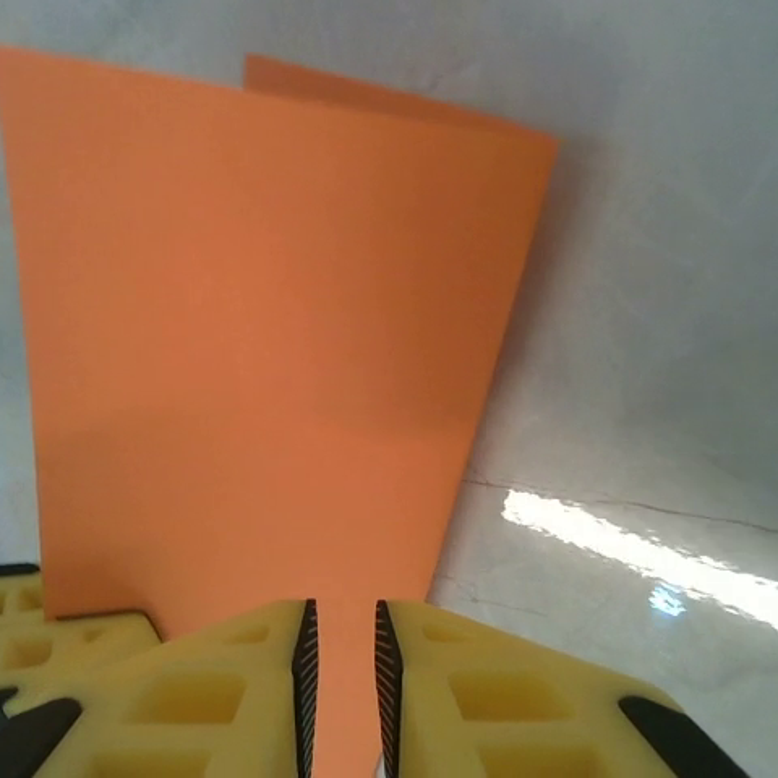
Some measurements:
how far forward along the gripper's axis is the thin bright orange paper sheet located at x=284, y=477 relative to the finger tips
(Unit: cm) 5
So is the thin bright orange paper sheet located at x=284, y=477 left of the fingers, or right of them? left
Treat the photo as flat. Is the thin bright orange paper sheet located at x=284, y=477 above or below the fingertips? above
